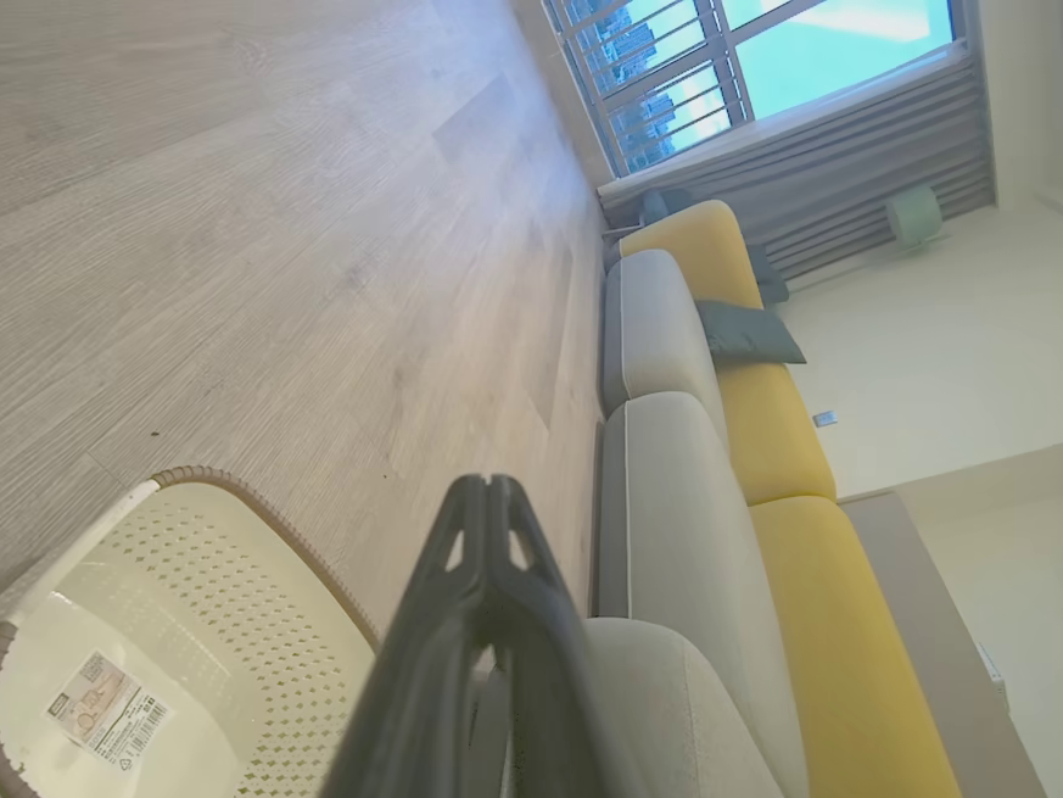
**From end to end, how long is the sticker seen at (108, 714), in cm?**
approx. 8.2 cm

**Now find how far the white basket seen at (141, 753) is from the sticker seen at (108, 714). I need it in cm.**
approx. 4.3 cm

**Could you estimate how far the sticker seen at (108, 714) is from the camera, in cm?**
approx. 45.3 cm

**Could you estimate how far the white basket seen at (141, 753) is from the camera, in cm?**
approx. 46.3 cm

